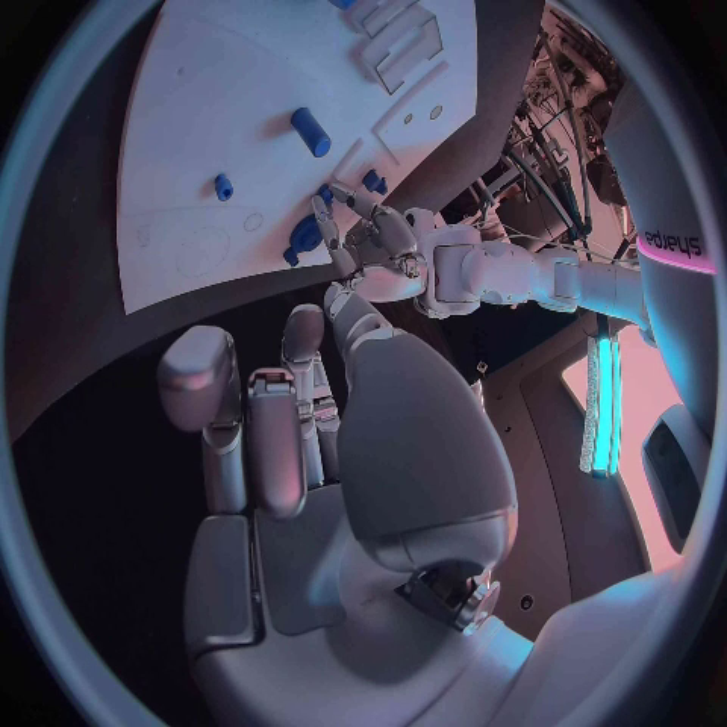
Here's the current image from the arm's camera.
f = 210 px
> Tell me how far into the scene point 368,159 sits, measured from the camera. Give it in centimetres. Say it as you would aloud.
Twenty-two centimetres.
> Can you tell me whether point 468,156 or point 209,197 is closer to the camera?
Point 209,197.
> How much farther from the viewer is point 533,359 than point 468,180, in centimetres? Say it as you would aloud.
One hundred eighty-eight centimetres.
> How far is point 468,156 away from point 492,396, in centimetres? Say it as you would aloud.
Two hundred ninety-four centimetres.
